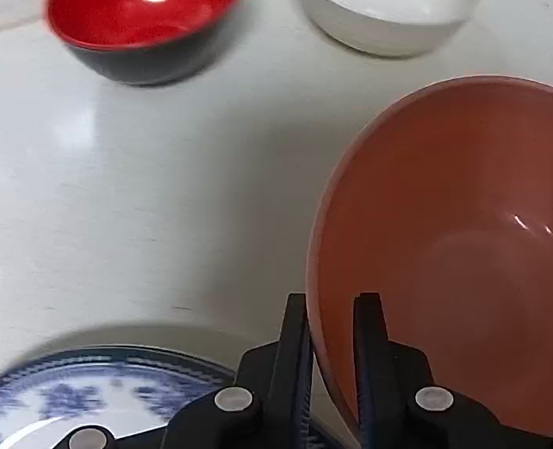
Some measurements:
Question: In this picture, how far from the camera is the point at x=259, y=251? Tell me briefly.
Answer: The camera is 9.3 inches from the point at x=259, y=251.

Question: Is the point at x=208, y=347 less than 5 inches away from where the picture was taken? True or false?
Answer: false

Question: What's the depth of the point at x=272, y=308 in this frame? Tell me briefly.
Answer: Roughly 8.8 inches from the viewpoint.

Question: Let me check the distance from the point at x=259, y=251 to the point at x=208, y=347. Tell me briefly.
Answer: About 2.1 inches apart.

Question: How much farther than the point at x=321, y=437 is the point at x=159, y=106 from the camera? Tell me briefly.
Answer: By about 4.2 inches.

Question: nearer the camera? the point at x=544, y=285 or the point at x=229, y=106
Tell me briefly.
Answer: It's the point at x=544, y=285.

